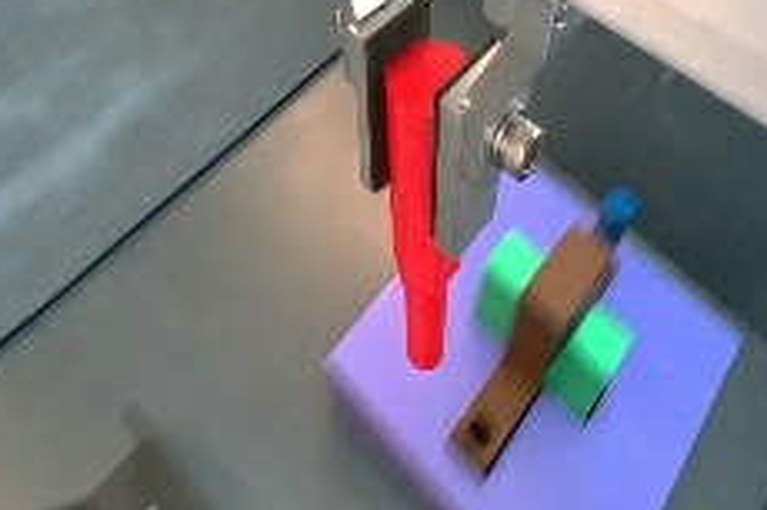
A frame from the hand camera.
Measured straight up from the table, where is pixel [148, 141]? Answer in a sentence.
Pixel [148, 141] is 3.3 centimetres above the table.
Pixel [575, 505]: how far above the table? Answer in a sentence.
Measured up from the table, pixel [575, 505] is at 5.4 centimetres.
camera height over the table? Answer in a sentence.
The camera is 40.1 centimetres above the table.
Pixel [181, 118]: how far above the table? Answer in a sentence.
Measured up from the table, pixel [181, 118] is at 3.1 centimetres.
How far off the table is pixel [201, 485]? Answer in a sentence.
Measured up from the table, pixel [201, 485] is at 0.0 centimetres.
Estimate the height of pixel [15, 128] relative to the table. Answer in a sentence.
Pixel [15, 128] is 7.6 centimetres above the table.
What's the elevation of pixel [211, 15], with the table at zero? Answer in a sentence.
Relative to the table, the height of pixel [211, 15] is 6.4 centimetres.
